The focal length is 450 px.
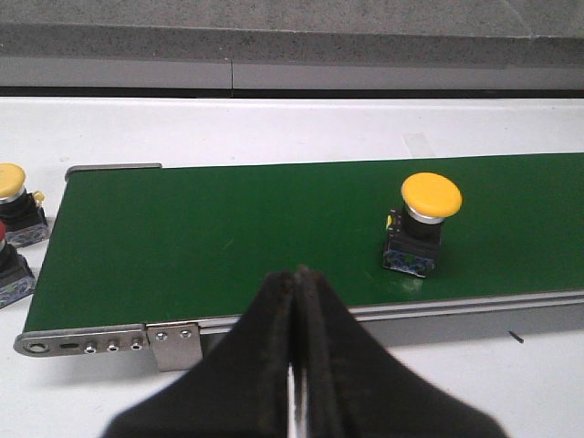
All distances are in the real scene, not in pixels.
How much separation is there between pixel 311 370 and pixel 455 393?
32.1cm

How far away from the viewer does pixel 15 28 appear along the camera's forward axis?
0.491 m

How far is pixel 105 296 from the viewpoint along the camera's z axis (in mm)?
305

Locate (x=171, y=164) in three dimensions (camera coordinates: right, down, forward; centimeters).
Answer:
(-13.4, -3.8, 49.4)

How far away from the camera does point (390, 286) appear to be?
0.326 metres

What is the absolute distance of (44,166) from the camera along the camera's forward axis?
1.566ft

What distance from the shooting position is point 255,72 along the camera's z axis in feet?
1.874

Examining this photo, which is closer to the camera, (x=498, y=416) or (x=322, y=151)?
(x=498, y=416)

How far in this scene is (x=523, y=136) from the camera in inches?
22.68

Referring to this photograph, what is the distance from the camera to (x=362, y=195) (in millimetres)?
387

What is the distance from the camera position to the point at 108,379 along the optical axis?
336 millimetres

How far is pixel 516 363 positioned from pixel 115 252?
32.9 cm

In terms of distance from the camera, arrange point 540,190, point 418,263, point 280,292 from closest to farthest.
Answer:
point 280,292 → point 418,263 → point 540,190

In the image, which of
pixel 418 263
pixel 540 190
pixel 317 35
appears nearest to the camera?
pixel 418 263

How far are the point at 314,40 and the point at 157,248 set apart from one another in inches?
12.82

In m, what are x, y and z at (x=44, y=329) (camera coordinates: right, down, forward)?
(-0.157, 0.083, 0.285)

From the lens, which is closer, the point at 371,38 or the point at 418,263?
the point at 418,263

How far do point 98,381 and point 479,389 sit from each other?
0.291 m

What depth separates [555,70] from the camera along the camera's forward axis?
613 mm

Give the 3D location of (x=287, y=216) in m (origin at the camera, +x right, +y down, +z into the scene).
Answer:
(-0.004, 0.015, 0.366)

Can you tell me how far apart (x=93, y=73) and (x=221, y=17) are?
0.559ft

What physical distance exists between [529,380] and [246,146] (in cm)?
35.9

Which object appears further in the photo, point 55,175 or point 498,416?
point 55,175
